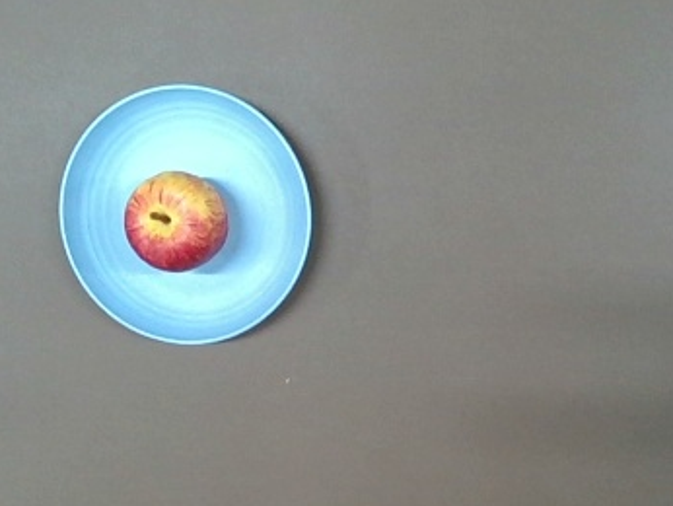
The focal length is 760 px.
Camera-to-pixel (631, 327) range?
0.583 m.
Is pixel (70, 123) more distant from the camera than 0.4 m?
Yes.
Any idea how far pixel (631, 327) is from pixel (456, 370)?
0.143 m.
How far is pixel (539, 150) from pixel (63, 300)?
0.403 m.
Length of the straight line joining pixel (368, 16) and pixel (70, 123)?
0.250 m.
